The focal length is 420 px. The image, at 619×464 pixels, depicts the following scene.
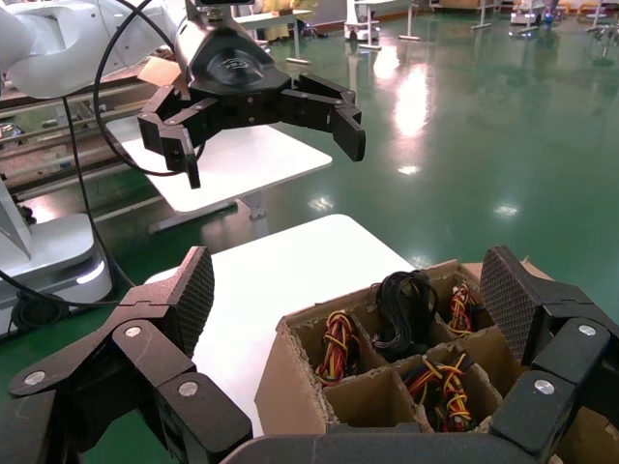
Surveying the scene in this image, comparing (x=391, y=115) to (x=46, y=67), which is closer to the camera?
(x=46, y=67)

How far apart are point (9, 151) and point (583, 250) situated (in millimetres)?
2895

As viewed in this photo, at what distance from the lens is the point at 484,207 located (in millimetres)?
2310

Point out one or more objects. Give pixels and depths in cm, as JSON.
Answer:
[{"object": "power supply", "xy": [444, 387], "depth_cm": 41.4}]

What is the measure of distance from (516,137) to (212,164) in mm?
2419

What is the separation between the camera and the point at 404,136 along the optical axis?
125.67 inches

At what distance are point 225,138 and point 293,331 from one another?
1381 millimetres

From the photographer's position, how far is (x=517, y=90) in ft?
12.834

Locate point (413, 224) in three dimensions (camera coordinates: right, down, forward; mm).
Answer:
(553, -38, 2229)

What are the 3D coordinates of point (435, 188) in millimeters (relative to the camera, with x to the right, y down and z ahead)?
(761, -265, 2525)

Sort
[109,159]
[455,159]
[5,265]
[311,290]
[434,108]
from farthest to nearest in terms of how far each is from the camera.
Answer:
[434,108] → [455,159] → [109,159] → [5,265] → [311,290]

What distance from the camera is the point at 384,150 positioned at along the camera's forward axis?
3.026m

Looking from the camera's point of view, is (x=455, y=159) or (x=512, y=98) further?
(x=512, y=98)

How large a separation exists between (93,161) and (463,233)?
6.251 feet

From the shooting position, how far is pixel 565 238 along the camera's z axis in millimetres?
2029

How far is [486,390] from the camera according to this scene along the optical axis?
0.426 meters

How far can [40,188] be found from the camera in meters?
2.020

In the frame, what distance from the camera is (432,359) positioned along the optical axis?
1.493 ft
